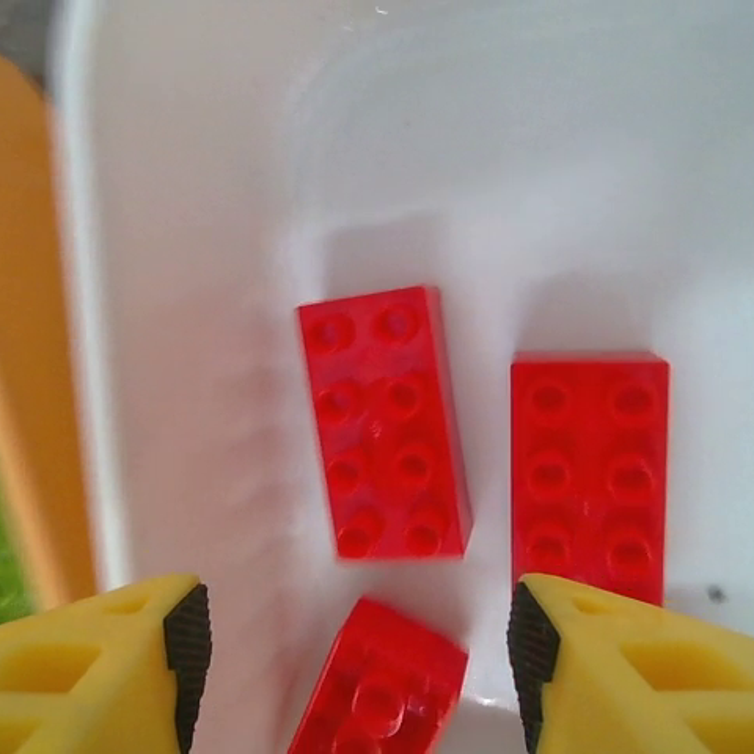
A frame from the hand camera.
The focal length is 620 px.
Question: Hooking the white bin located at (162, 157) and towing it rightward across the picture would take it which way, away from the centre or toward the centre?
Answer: toward the centre

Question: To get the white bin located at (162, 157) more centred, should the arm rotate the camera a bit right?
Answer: no

